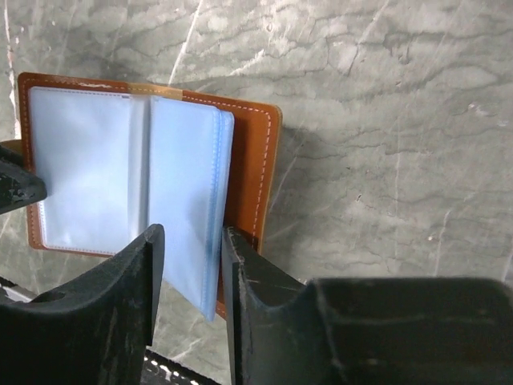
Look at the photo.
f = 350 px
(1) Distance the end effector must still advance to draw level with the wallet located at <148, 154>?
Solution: Around 5.0 cm forward.
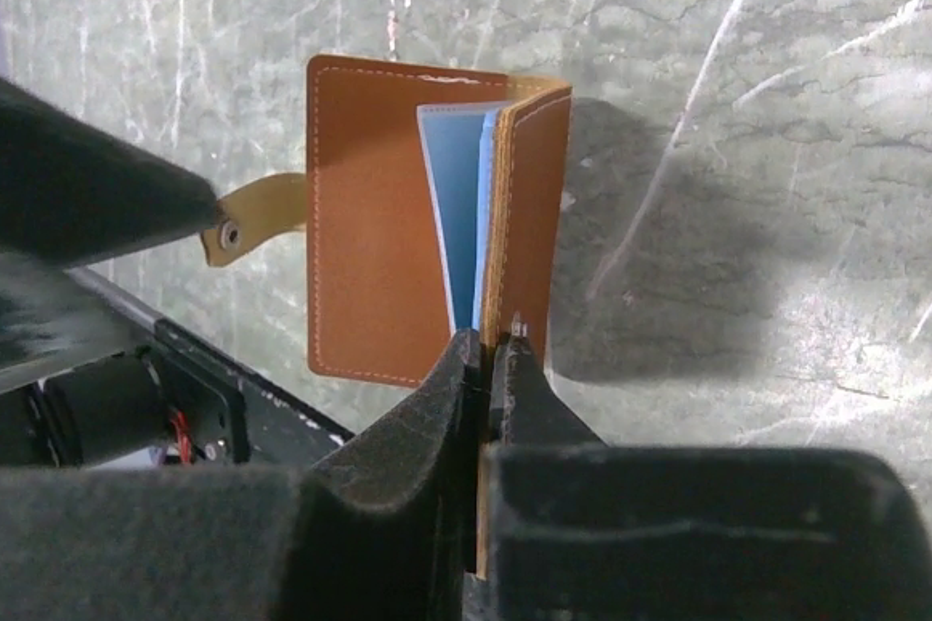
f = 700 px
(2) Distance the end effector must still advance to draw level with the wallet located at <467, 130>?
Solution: Around 3.5 cm forward.
